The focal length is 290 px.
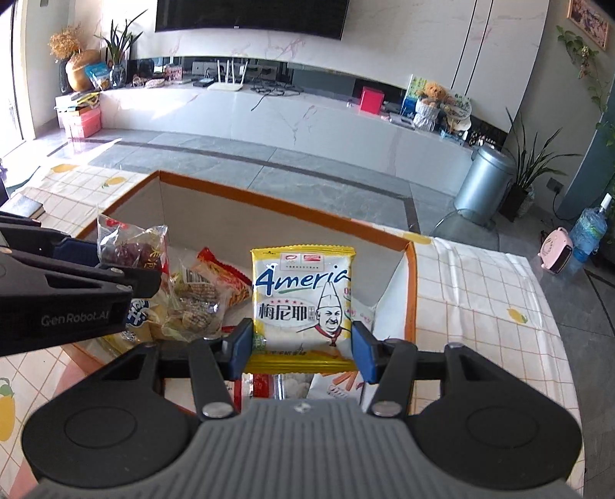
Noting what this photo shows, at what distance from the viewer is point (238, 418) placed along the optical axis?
0.177 feet

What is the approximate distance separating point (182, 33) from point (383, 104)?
1.362 m

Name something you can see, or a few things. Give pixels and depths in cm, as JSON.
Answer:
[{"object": "yellow snack packet", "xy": [304, 298], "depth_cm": 13.9}]

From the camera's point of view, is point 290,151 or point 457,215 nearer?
point 457,215

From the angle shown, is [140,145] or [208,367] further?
[140,145]

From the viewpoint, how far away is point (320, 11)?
106.4 centimetres

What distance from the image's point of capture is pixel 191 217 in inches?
12.27

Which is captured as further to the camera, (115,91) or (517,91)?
(115,91)

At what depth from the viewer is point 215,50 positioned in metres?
1.359

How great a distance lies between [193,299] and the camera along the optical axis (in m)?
0.222

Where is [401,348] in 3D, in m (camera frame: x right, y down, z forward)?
(0.032, 0.030, 0.090)

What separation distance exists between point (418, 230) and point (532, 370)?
0.959 meters

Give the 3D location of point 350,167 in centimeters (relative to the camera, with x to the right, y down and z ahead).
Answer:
(24.4, -49.2, 149.2)

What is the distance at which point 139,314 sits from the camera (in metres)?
0.204

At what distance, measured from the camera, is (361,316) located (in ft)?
1.041

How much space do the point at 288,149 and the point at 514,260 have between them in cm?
131.7

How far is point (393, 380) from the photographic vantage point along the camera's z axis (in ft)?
0.226

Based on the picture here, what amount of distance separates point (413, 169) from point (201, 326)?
4.977 ft
